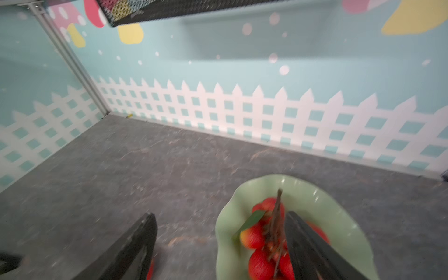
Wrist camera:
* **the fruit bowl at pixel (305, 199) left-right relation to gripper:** Right
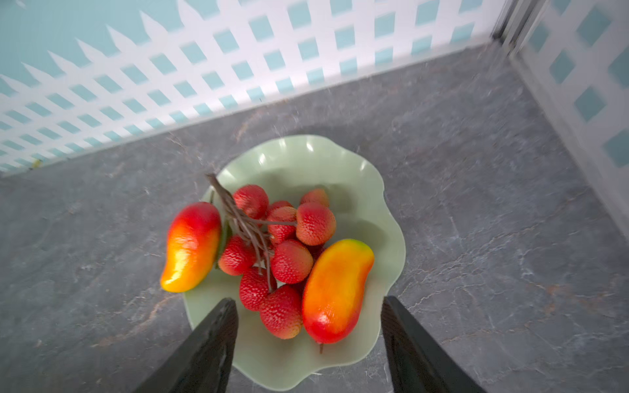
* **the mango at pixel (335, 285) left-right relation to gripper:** Right
